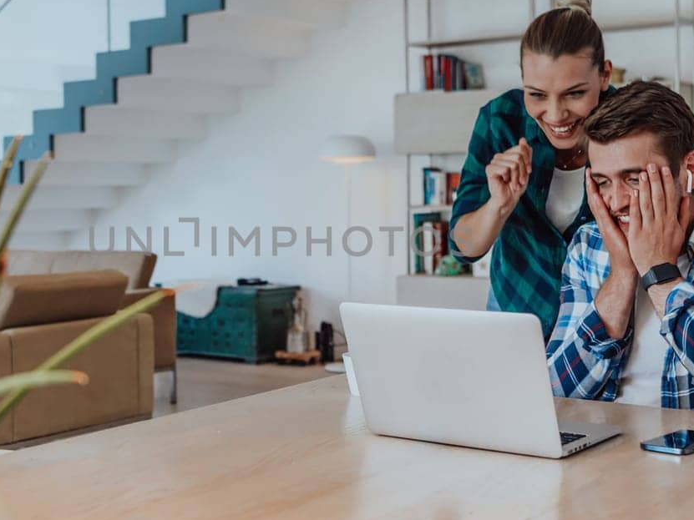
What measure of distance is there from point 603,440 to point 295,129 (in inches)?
275

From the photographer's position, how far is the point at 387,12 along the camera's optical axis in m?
8.09

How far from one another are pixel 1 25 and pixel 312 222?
2.58 meters

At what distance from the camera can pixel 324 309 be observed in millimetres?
8443

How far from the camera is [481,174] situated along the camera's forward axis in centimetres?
301

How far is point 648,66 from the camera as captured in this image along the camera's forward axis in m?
7.12

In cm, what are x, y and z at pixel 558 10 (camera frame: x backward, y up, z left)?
(-253, 53, -45)

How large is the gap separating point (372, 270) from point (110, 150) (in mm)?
2151

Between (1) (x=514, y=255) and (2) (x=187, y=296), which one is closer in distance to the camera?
(1) (x=514, y=255)

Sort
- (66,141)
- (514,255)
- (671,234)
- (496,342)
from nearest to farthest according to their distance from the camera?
(496,342)
(671,234)
(514,255)
(66,141)

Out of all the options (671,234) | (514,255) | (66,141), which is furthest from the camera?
(66,141)

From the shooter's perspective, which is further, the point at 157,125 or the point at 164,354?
the point at 157,125

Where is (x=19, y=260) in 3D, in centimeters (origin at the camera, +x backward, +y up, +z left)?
(-810, 0, 228)

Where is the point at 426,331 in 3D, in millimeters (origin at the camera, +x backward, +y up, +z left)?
(-1695, -102, -113)

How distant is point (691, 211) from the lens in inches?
83.8

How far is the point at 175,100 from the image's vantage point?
8.26 m

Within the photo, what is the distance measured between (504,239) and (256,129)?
6064 millimetres

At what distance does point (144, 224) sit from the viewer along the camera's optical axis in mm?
9440

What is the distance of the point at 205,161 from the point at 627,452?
25.0 feet

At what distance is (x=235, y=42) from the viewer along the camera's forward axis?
25.8ft

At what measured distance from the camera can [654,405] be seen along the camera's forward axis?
219 cm

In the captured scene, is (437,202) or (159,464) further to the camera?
(437,202)

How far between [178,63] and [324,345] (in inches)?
84.7
